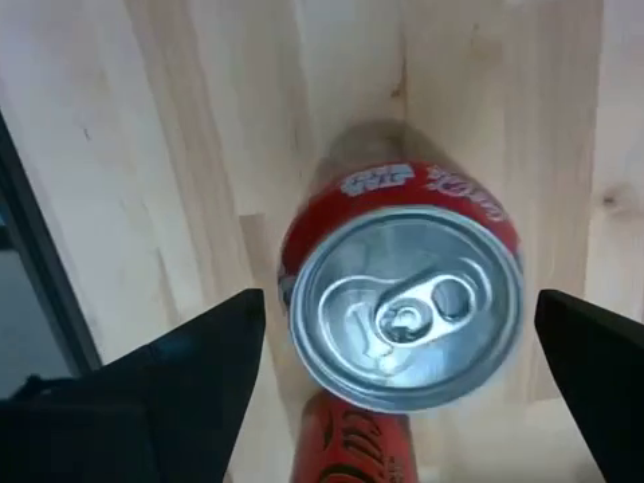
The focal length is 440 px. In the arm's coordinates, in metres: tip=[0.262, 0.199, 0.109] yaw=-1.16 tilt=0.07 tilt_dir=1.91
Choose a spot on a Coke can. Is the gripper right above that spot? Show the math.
Coke can: pixel (401, 274)
Where the gripper would land: (412, 310)
Gap right in the image ≈ -0.003 m
Gap up in the image ≈ 0.015 m
Image right, in the arm's axes = (cos(yaw), sin(yaw)) = (cos(-1.16), sin(-1.16)) = (0.399, -0.917)
Image up, in the arm's axes = (-sin(yaw), cos(yaw)) = (0.917, 0.399)
Move = gap right × image right + gap up × image up = -0.003 × (0.399, -0.917) + 0.015 × (0.917, 0.399) = (0.013, 0.009) m
Goal = tip + move = (0.262, 0.199) + (0.013, 0.009) = (0.275, 0.208) m
Length of the move = √(0.013² + 0.009²) = 0.016 m
Lined up (within 0.02 m)? 0.016 < 0.02, so yes
